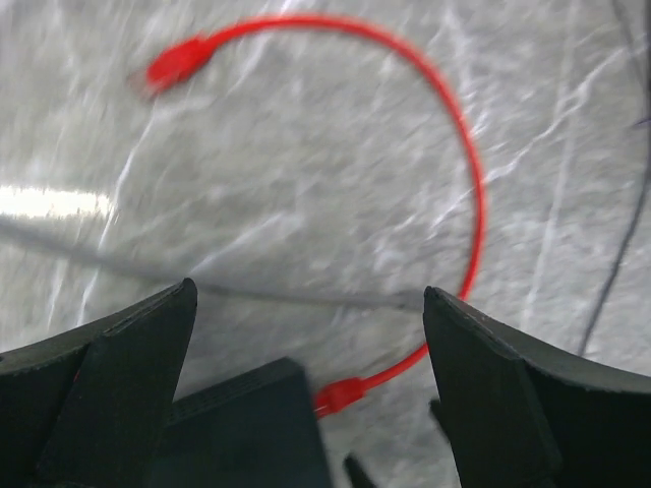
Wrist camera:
left or right the red plug at (179, 61) ... Left
